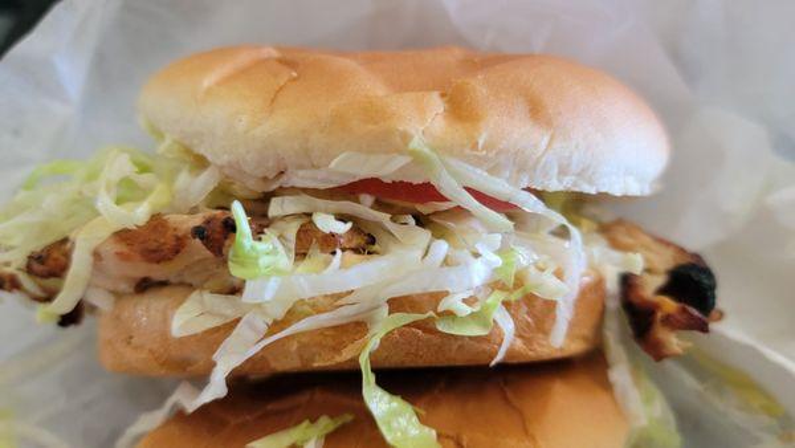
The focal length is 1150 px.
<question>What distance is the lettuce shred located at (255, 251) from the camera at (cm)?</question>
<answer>23.4cm</answer>
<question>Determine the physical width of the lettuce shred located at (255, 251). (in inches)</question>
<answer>0.4in</answer>
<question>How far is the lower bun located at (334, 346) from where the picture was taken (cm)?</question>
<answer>24.6cm</answer>
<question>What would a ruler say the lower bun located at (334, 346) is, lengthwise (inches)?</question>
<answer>4.3in</answer>
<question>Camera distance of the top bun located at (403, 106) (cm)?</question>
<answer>23.9cm</answer>
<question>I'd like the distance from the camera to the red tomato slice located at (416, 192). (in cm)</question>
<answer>25.0cm</answer>
